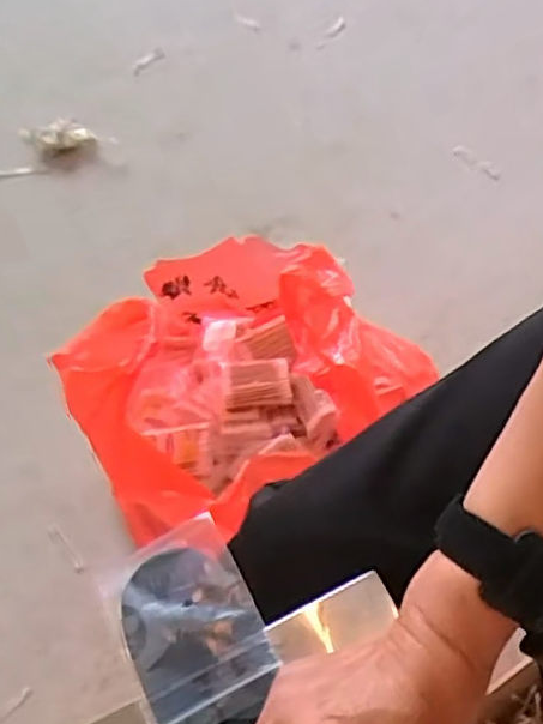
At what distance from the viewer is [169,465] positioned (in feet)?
2.190

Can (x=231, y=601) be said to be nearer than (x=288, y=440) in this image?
Yes

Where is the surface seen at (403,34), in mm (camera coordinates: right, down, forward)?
(216, -518, 1264)

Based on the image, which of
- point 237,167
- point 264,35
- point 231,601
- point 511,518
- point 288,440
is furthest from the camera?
point 264,35

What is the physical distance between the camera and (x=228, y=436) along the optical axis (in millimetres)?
817

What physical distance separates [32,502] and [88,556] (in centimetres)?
10.4

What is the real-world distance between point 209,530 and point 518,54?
113.6 cm

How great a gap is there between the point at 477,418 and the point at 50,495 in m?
0.676

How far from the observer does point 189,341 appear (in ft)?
3.077

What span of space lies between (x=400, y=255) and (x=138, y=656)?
0.806 m

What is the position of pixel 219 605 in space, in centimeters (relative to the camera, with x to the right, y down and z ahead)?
(-2.5, 12.2, 38.2)

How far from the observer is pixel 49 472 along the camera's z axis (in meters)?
0.949

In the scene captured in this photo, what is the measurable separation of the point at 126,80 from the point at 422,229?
58.6 centimetres

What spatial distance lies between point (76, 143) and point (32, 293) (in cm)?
25.0

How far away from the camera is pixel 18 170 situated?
4.196ft

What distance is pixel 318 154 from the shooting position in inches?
45.55

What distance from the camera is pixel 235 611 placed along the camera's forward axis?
37.8cm

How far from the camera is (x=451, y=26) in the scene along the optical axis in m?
1.276

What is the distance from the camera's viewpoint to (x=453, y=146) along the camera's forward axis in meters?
1.148

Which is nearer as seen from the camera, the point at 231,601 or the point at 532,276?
the point at 231,601

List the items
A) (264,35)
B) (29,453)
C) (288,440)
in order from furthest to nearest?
(264,35)
(29,453)
(288,440)

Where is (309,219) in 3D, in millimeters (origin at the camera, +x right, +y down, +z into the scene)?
(59, -197, 1112)

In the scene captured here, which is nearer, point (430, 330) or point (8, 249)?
point (430, 330)
